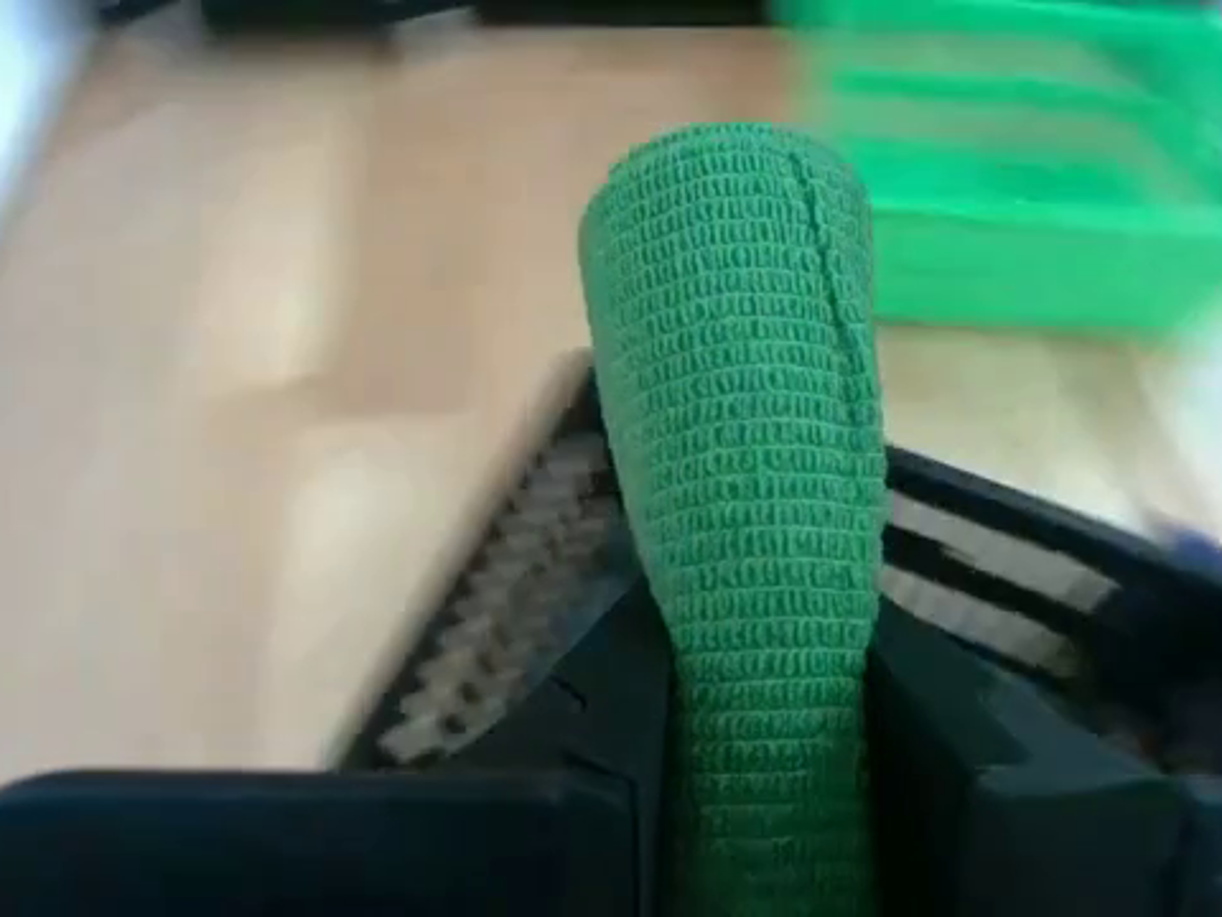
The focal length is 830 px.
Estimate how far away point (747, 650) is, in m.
0.08
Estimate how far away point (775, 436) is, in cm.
8.6
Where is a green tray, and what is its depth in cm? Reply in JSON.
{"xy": [1088, 149], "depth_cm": 30.9}
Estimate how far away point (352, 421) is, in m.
0.23
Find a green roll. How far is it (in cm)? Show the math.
Pixel: (726, 227)
Edges: (633, 529), (884, 513)
Apparent size = √((884 − 633)² + (529 − 513)²) = 252 px
Actual size ≈ 2.7 cm
Distance from the camera = focal length × actual size / apparent size = 830 × 2.7 / 252 = 8.9 cm
